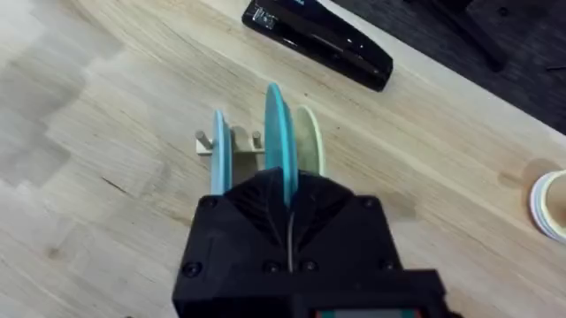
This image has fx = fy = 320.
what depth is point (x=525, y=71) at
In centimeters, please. about 140.1 cm
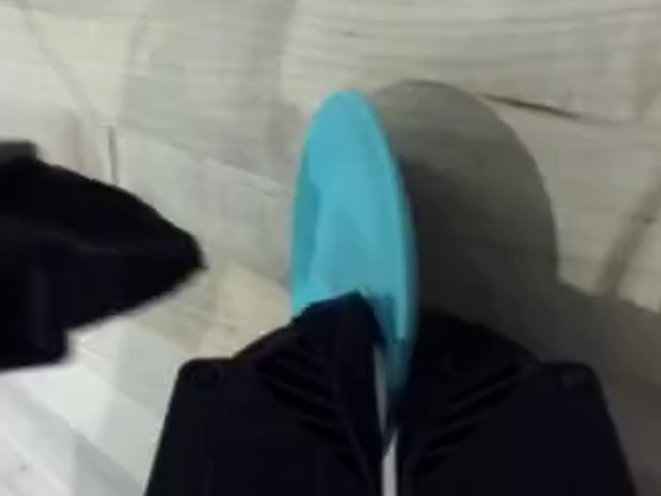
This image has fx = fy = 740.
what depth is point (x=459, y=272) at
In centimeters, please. about 23.0 cm
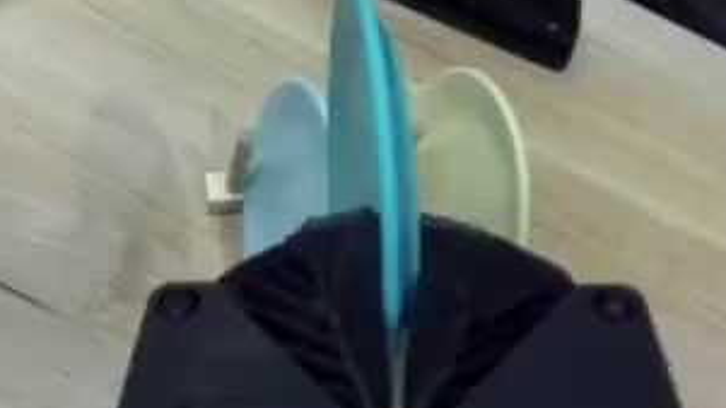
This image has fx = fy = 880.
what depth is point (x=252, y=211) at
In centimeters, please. about 41.0 cm
